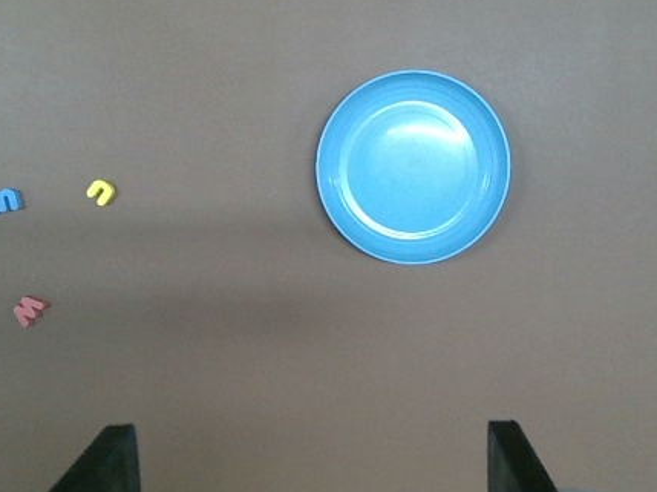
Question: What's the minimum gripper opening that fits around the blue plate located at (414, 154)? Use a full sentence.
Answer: The blue plate located at (414, 154) has a width of 19.6 cm.

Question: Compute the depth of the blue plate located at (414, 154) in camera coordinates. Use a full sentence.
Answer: In camera coordinates, the blue plate located at (414, 154) has a depth of 61.8 cm.

